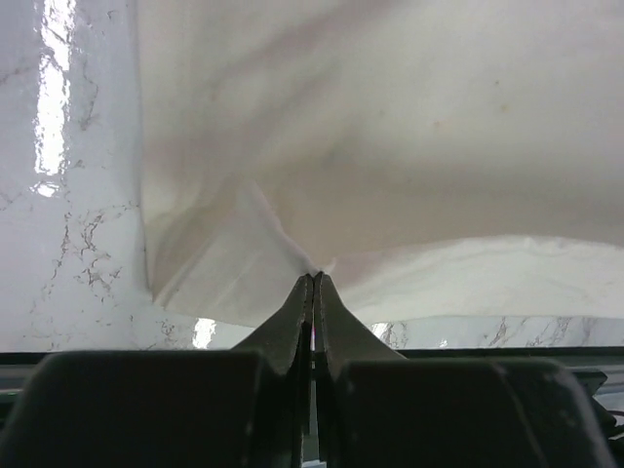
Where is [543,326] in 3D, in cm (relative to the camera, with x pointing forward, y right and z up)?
(42.3, 25.3, -10.1)

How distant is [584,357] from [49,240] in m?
0.609

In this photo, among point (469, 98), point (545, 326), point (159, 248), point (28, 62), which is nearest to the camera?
point (28, 62)

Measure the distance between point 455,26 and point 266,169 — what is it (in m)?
0.128

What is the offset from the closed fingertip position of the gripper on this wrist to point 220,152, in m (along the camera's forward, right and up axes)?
(0.046, -0.048, 0.061)

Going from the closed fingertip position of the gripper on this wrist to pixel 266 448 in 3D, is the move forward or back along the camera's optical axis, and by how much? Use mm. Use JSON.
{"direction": "back", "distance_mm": 101}

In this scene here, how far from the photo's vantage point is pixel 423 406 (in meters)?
0.032

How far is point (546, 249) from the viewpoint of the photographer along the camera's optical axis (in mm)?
336

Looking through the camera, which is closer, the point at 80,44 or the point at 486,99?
the point at 80,44

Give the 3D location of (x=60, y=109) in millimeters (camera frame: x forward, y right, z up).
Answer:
(162, -110, 54)

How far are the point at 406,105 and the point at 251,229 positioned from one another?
114 millimetres

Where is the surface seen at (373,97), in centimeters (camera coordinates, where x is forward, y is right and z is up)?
(21.0, 3.1, 7.6)

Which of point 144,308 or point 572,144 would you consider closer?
point 144,308

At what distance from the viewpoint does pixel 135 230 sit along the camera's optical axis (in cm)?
20.1

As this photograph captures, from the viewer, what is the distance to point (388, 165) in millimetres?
236

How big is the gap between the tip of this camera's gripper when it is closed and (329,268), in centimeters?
11.0

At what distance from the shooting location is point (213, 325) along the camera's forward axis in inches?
9.99

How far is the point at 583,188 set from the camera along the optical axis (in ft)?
1.037

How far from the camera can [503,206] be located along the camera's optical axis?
293 mm

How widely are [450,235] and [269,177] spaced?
0.150 m

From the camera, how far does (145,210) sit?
0.648 feet

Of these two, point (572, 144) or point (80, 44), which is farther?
point (572, 144)

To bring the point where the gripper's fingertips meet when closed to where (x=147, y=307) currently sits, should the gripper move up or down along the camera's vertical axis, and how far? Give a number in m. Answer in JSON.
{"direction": "down", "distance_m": 0.025}

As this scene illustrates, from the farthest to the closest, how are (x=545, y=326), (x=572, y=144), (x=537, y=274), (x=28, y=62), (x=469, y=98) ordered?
(x=545, y=326)
(x=537, y=274)
(x=572, y=144)
(x=469, y=98)
(x=28, y=62)

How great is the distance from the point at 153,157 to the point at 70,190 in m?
0.041

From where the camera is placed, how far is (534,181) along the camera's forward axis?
0.957 feet

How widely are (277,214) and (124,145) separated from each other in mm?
87
